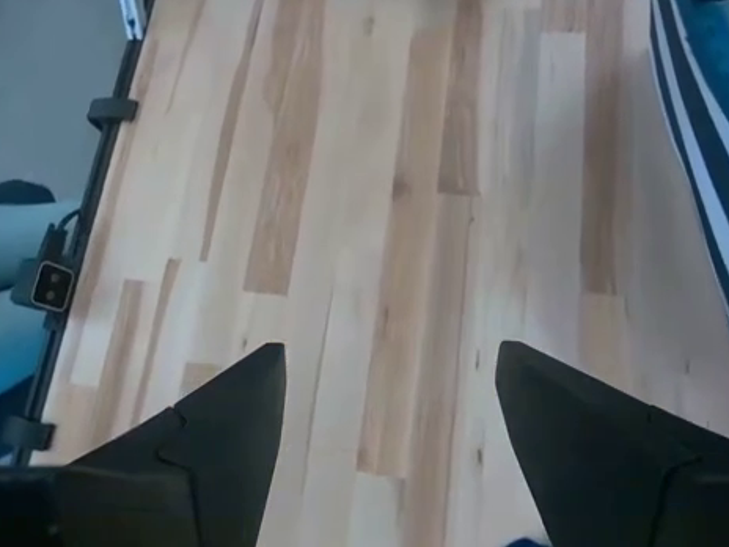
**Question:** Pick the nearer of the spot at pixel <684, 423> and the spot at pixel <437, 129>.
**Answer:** the spot at pixel <684, 423>

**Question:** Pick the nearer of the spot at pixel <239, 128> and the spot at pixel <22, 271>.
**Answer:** the spot at pixel <22, 271>

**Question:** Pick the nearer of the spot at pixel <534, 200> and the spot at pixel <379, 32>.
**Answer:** the spot at pixel <534, 200>

